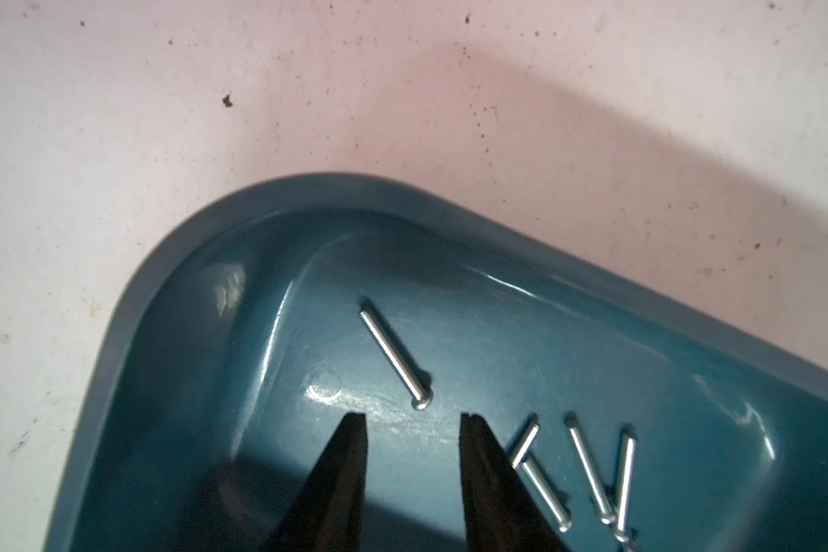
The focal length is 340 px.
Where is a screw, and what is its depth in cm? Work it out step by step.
Position in the image: (420, 393)
Endpoints: (365, 302), (426, 406)
Size in the image = sqrt((426 - 365)^2 + (406 - 302)^2) = 121 px
Real size ≈ 4.8 cm
Depth = focal length * real size / size in the image = 340 * 4.8 / 121 = 13.5 cm
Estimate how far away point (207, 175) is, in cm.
12.7
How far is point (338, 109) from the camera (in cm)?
12.4
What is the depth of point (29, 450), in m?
0.142
